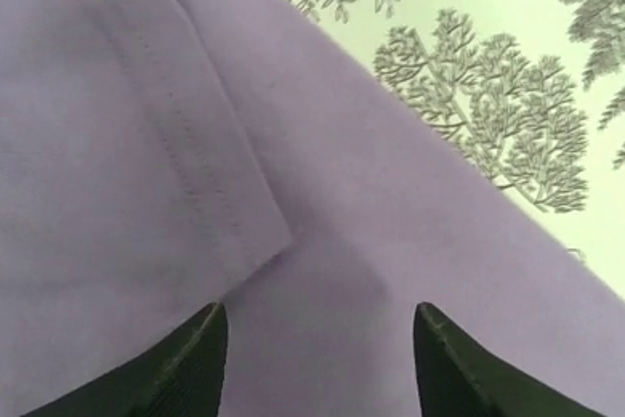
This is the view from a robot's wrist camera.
**Question:** In gripper-forward terms, how far away is the cloth at column 84, row 133 from the tips?
A: 4.1 centimetres B: 18.6 centimetres C: 11.2 centimetres D: 6.8 centimetres
**Answer:** A

**Question:** does the tool need to go right to center on the cloth at column 84, row 133
A: Yes B: No
**Answer:** B

